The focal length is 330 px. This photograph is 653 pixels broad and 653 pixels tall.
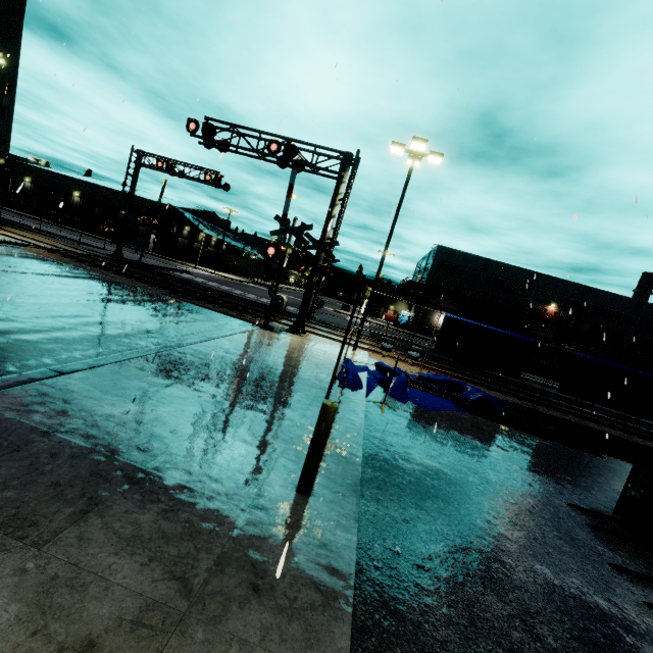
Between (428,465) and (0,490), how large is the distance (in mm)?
6093

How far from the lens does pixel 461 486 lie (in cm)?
593

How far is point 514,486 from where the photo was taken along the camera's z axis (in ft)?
21.7

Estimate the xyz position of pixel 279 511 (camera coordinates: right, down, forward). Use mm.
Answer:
(-538, 2100, 3703)

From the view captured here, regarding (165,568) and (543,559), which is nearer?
(165,568)

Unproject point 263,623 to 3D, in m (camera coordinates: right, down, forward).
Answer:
(-0.48, 2.26, 2.48)

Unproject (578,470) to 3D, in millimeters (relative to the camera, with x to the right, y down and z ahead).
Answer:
(6734, 3866, 8742)

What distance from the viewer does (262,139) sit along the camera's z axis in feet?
53.0

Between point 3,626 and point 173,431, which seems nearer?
point 3,626

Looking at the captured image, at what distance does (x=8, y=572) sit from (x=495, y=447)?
30.6 feet

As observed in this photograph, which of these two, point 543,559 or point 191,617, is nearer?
point 191,617

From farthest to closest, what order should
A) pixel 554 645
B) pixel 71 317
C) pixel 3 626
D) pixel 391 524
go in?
pixel 71 317
pixel 391 524
pixel 554 645
pixel 3 626

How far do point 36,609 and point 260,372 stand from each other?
6.32 m

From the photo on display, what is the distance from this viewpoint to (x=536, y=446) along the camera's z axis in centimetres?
984

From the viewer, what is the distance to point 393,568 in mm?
3574

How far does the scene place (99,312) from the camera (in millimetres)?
10461

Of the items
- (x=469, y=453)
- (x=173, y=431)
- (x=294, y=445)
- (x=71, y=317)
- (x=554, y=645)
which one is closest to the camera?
(x=554, y=645)

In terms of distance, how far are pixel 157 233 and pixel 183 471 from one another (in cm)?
5690

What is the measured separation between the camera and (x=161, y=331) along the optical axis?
10508 mm

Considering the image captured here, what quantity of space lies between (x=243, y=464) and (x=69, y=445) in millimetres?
1996

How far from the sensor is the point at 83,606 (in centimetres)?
225

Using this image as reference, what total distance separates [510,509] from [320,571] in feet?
13.7

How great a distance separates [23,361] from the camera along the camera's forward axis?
5898mm
